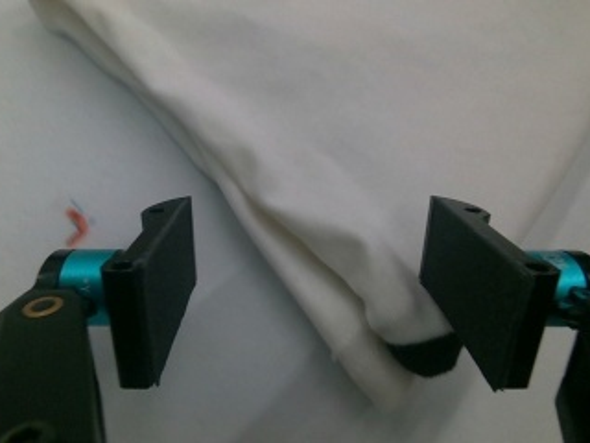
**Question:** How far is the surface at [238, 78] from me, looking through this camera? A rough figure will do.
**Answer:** 12 centimeters.

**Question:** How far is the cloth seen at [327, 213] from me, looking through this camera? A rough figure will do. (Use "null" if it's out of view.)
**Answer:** 10 centimeters.

